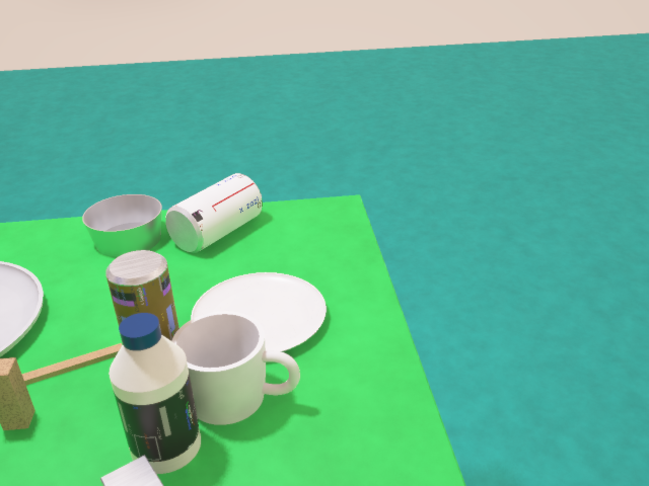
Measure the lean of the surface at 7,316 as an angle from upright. ~90°.
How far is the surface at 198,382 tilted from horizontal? ~88°.
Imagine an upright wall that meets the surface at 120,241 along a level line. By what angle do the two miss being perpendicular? ~79°.
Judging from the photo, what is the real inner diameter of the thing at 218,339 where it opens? ~7.4 centimetres.
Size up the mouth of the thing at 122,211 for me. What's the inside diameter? ~9.8 centimetres.
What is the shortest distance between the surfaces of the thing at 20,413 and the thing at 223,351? ~13.7 centimetres.
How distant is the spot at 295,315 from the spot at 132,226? ~31.2 centimetres.
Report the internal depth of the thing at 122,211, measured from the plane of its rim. ~4.0 centimetres.
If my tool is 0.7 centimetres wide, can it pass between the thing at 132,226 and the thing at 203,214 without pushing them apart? Yes.
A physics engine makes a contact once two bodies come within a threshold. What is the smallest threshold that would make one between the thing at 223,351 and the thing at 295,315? ~0.8 centimetres.
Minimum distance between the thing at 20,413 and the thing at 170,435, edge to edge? ~10.2 centimetres.
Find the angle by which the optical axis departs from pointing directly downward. ~58°.
